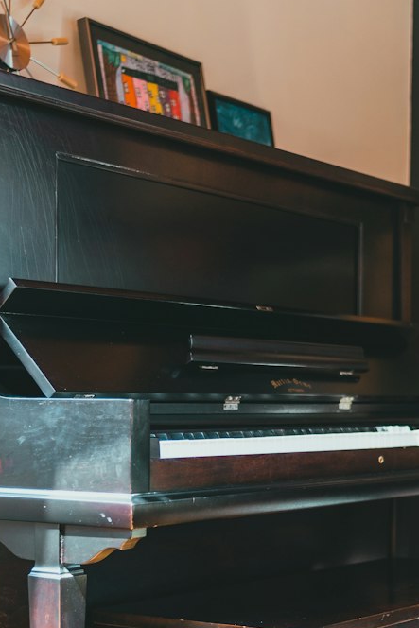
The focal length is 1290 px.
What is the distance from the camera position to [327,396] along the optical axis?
2.68 meters

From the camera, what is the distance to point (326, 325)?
293 centimetres

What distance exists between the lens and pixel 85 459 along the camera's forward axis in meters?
1.90

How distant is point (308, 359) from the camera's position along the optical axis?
9.02 ft

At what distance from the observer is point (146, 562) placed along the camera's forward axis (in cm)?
247

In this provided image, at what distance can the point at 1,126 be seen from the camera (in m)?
2.17

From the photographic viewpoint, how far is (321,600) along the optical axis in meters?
2.40

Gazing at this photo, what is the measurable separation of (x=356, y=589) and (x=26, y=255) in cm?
94

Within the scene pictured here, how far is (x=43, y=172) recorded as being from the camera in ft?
7.41

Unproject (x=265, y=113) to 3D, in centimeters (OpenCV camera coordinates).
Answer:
(15, -55, 360)

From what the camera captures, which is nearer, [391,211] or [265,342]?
[265,342]

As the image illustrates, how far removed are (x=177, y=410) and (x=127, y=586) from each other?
1.43 ft

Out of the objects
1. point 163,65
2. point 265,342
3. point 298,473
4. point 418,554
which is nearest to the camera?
point 298,473

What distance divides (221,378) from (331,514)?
0.69 m

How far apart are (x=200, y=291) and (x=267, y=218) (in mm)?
300

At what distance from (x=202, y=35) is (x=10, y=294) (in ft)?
4.96

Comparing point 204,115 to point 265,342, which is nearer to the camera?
point 265,342

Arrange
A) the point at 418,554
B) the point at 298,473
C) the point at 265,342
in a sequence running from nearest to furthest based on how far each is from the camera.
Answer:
1. the point at 298,473
2. the point at 265,342
3. the point at 418,554

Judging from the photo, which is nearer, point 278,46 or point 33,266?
point 33,266

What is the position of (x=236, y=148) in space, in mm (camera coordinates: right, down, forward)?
(56, -337, 2691)

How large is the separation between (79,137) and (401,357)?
123 centimetres

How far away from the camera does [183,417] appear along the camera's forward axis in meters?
2.17

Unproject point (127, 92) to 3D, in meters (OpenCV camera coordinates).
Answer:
(-0.19, -0.51, 3.01)
